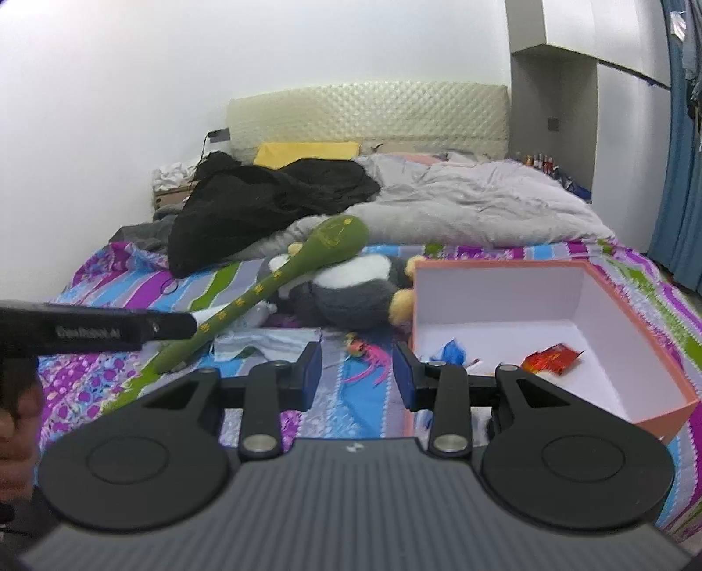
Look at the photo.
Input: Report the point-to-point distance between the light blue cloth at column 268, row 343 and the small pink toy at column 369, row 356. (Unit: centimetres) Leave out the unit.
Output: 16.4
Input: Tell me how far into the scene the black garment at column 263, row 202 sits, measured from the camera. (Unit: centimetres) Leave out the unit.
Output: 75.6
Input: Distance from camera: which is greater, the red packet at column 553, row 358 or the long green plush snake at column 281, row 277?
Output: long green plush snake
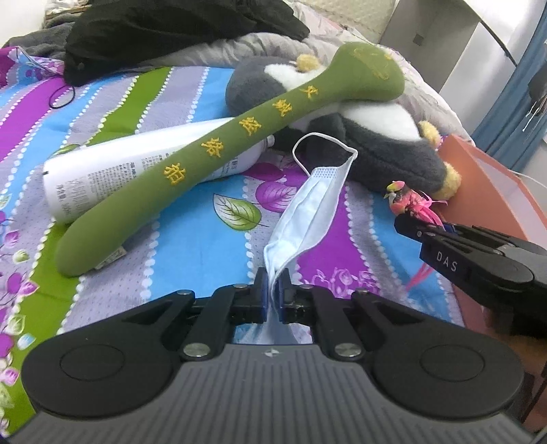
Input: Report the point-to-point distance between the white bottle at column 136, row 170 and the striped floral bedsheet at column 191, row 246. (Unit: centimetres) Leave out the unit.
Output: 7.6
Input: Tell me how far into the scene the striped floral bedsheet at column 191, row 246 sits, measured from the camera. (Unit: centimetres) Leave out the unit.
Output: 19.8
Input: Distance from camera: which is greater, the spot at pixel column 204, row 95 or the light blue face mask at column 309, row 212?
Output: spot at pixel column 204, row 95
